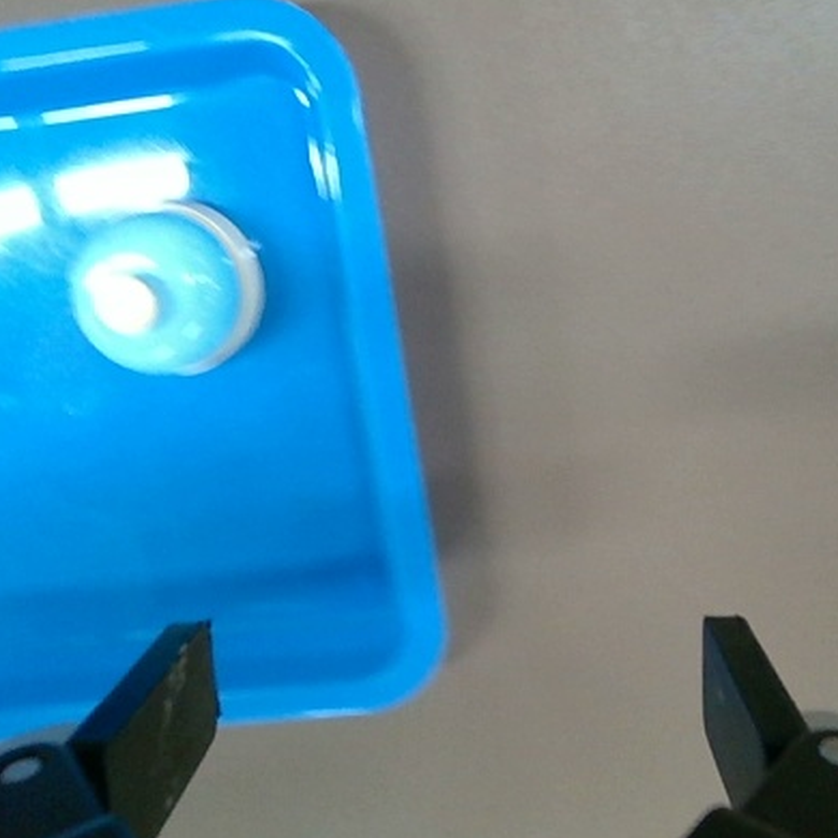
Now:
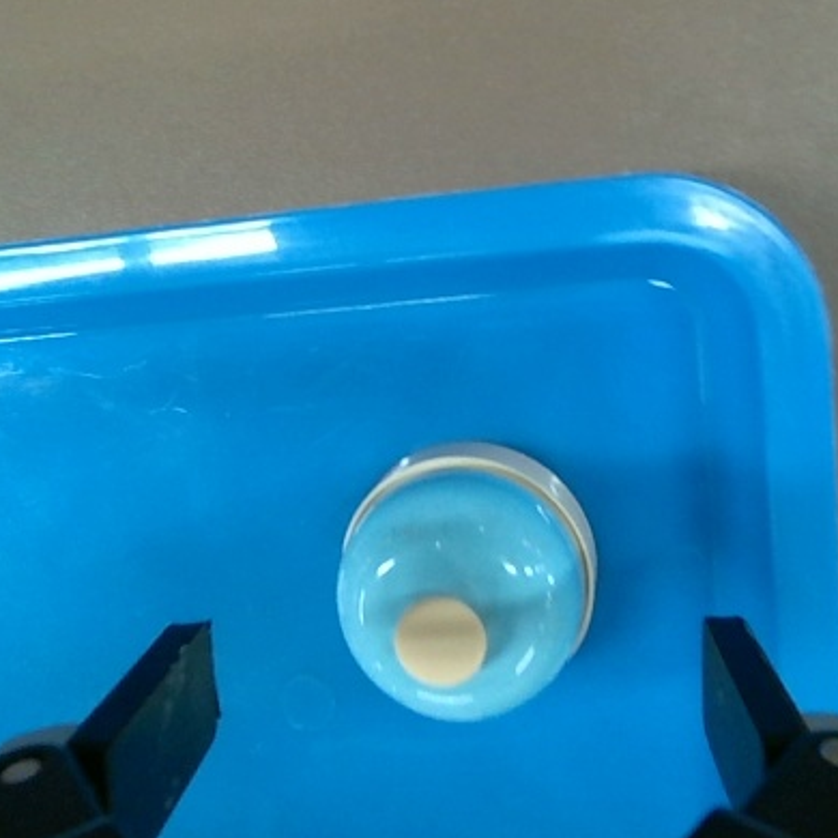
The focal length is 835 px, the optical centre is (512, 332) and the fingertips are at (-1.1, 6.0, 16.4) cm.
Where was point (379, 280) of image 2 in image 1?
[79, 81]
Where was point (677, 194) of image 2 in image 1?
[262, 7]
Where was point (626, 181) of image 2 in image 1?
[228, 0]
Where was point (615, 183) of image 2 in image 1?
[222, 1]
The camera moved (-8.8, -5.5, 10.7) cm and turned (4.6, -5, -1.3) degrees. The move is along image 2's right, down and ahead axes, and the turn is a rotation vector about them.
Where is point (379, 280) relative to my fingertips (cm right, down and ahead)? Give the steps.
Match in image 1: (79, 81)
Lens distortion: small
Without the rotation = (79, 81) rotated by (-4.6, 5, 1.3) degrees = (180, 152)
Disparity in x = 180 - 379 = -199 px
Pixels from centre = 180 - 512 = -332 px
Depth = (focal length · move right - pixels from centre · move ahead) / disparity = (835 · (-8.8) - (-332) · 10.7) / (-199) = (-7348 - (-3552.4)) / (-199) = -3795.6 / (-199) = 19.1 cm
Right of the camera = (x - centre x) · depth / focal length = (379 - 512) · 19.1 / 835 = -3.0 cm
Down from the camera = (y - centre y) · depth / focal length = (280 - 332) · 19.1 / 835 = -1.2 cm
From the fingertips = (right, down, depth) - fingertips = (-3.0, -1.2, 19.1) - (-1.1, 6.0, 16.4) = (-1.9, -7.2, 2.7) cm
Between the fingers? no
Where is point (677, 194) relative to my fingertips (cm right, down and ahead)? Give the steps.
Match in image 1: (262, 7)
Lens distortion: small
Without the rotation = (262, 7) rotated by (-4.6, 5, 1.3) degrees = (351, 83)
Disparity in x = 351 - 677 = -326 px
Pixels from centre = 351 - 512 = -161 px
Depth = (focal length · move right - pixels from centre · move ahead) / disparity = (835 · (-8.8) - (-161) · 10.7) / (-326) = (-7348 - (-1722.7)) / (-326) = -5625.3 / (-326) = 17.3 cm
Right of the camera = (x - centre x) · depth / focal length = (677 - 512) · 17.3 / 835 = 3.4 cm
Down from the camera = (y - centre y) · depth / focal length = (194 - 332) · 17.3 / 835 = -2.9 cm
From the fingertips = (right, down, depth) - fingertips = (3.4, -2.9, 17.3) - (-1.1, 6.0, 16.4) = (4.5, -8.9, 0.9) cm
Between the fingers? no
